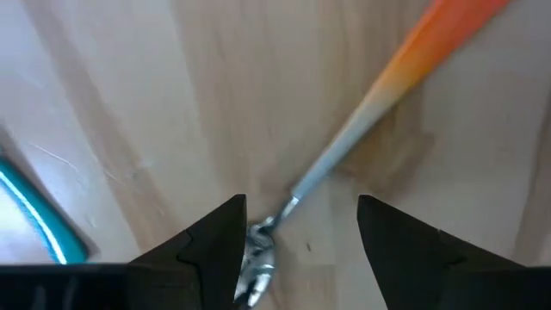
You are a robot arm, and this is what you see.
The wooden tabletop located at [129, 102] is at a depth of 100 mm.
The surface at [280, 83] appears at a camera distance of 95 mm.
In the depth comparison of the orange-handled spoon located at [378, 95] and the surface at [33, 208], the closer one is the orange-handled spoon located at [378, 95].
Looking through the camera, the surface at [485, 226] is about 120 mm away.
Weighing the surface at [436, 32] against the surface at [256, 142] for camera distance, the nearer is the surface at [436, 32].
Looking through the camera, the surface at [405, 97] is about 96 mm away.
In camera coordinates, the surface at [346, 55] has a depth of 91 mm.
